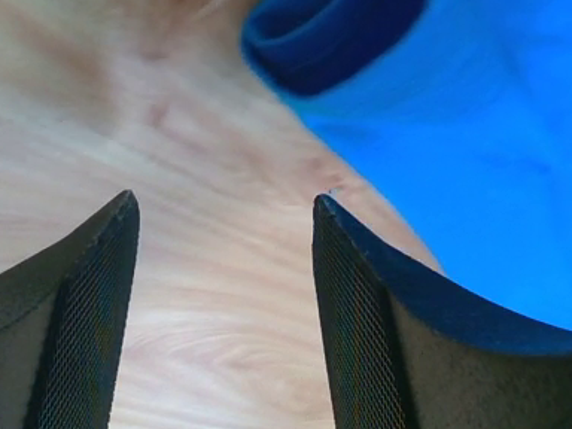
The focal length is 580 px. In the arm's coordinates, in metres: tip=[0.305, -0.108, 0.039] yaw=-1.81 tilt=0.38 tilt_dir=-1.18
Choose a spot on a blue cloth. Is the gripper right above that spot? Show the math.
Blue cloth: pixel (480, 45)
Going straight down, the gripper lands at: (191, 141)
Offset right in the picture ≈ 0.087 m
Offset up in the picture ≈ 0.024 m
Picture right, in the arm's axes = (cos(yaw), sin(yaw)) = (cos(-1.81), sin(-1.81)) = (-0.237, -0.972)
Picture up, in the arm's axes = (-sin(yaw), cos(yaw)) = (0.972, -0.237)
Move = offset right × picture right + offset up × picture up = 0.087 × (-0.237, -0.972) + 0.024 × (0.972, -0.237) = (0.003, -0.090) m
Goal = tip + move = (0.305, -0.108) + (0.003, -0.090) = (0.308, -0.198) m
Distance to move = √(0.003² + (-0.090)²) = 0.090 m
Lined up (within 0.02 m)? 0.090 ≥ 0.02, so no
